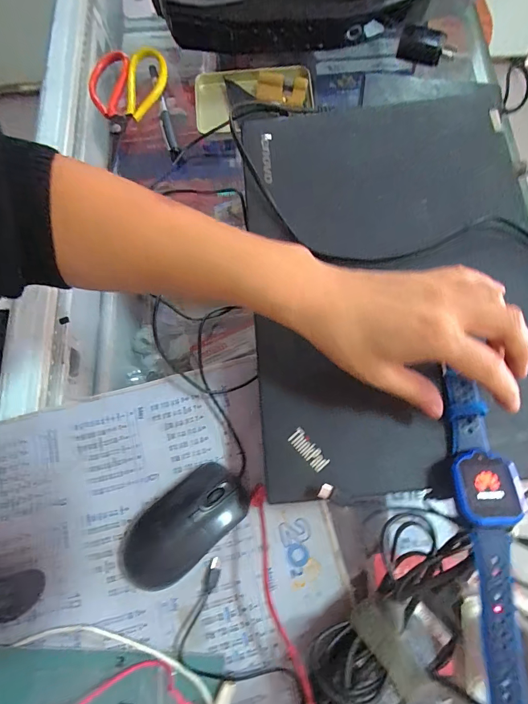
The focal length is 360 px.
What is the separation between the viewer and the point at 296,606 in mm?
262

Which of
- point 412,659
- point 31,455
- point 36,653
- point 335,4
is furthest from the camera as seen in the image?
point 335,4

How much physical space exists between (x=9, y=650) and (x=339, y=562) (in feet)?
0.86

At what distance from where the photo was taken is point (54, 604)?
282 millimetres

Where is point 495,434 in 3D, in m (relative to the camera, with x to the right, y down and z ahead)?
(0.161, 0.060, 0.233)

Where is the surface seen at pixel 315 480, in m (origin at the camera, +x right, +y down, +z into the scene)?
(0.037, 0.091, 0.237)

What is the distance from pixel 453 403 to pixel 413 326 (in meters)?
0.09

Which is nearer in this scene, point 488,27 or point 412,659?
point 412,659

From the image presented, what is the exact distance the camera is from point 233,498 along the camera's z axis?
0.28 meters

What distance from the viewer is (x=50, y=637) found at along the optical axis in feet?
0.90

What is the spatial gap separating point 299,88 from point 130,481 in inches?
17.68

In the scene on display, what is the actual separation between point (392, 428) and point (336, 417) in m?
0.04

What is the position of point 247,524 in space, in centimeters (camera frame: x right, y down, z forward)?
(-1.2, 14.7, 28.9)

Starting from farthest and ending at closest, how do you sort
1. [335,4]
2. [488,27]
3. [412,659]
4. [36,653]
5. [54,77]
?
[488,27] → [54,77] → [335,4] → [36,653] → [412,659]

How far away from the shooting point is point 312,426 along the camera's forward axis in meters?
0.25

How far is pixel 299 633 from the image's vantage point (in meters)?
0.25

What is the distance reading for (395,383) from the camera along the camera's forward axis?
0.21 metres

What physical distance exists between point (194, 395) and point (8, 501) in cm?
17.7

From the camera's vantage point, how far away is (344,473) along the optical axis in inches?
9.36

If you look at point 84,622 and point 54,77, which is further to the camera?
point 54,77

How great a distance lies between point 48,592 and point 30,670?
0.171 feet

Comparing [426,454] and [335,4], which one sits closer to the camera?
[426,454]

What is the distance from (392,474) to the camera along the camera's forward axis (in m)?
0.23
